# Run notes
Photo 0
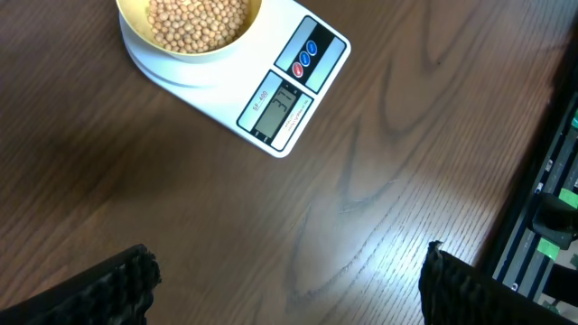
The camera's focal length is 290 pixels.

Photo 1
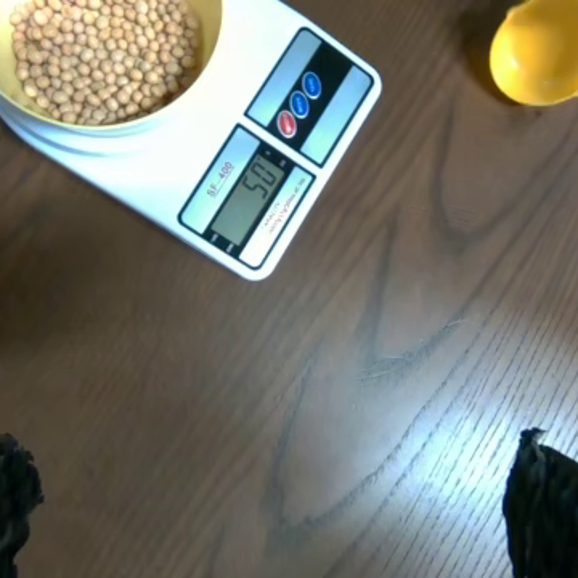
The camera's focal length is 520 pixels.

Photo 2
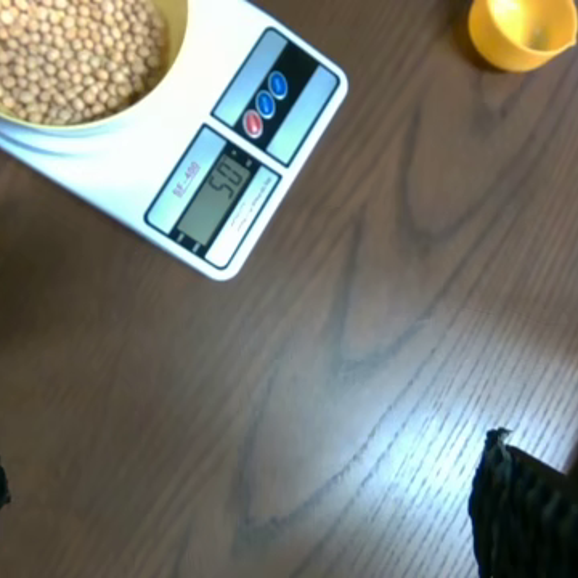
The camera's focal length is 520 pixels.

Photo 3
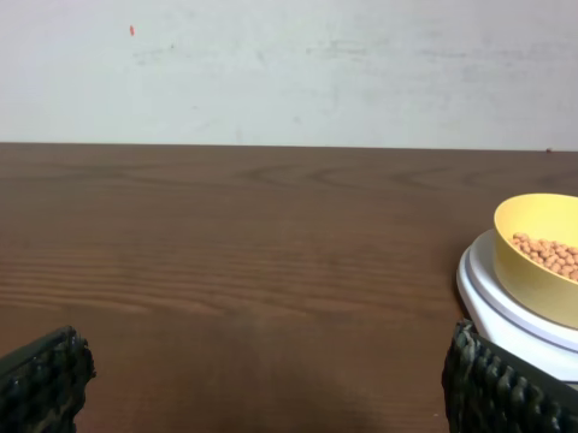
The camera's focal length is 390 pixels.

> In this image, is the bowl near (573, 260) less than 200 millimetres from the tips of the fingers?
nope
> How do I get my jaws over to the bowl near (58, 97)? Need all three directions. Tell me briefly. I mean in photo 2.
93 millimetres left, 44 millimetres up and 209 millimetres forward in the hand's frame.
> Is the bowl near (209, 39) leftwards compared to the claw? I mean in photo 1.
yep
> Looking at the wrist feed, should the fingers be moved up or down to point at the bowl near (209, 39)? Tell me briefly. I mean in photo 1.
In the picture, up.
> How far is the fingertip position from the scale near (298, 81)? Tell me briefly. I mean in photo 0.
Estimated at 243 millimetres.
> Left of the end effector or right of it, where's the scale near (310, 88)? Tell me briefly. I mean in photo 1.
Right, no doubt.
